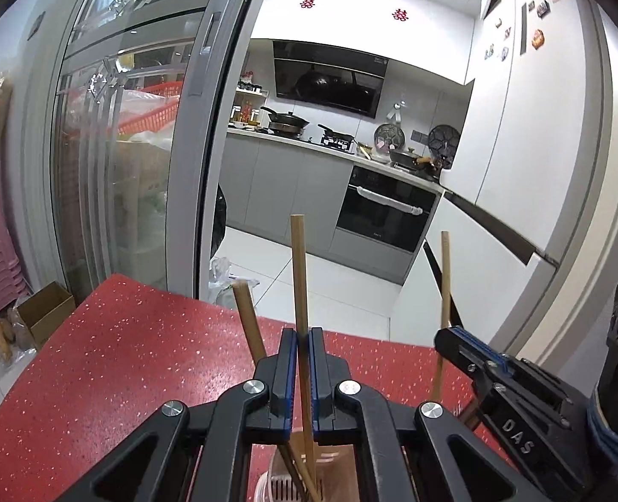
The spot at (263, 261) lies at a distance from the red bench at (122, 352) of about 1.456 meters.
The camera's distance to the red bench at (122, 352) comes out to 0.278 meters.
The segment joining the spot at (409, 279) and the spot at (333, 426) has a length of 1.377 meters.
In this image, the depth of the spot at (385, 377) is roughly 0.367 meters.
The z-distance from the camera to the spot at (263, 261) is 1.731 meters.
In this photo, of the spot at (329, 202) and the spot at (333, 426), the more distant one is the spot at (329, 202).
